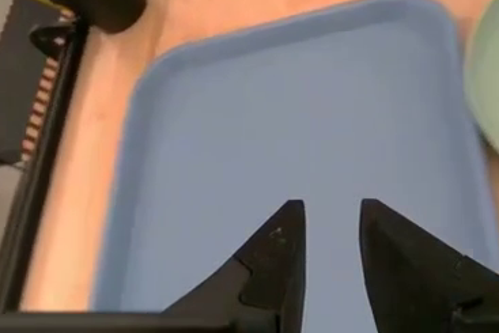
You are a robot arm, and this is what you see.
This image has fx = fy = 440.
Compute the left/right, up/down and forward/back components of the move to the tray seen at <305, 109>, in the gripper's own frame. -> Right by 0.1 in, down by 2.1 in, forward by 12.6 in
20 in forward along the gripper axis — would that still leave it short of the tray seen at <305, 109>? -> No
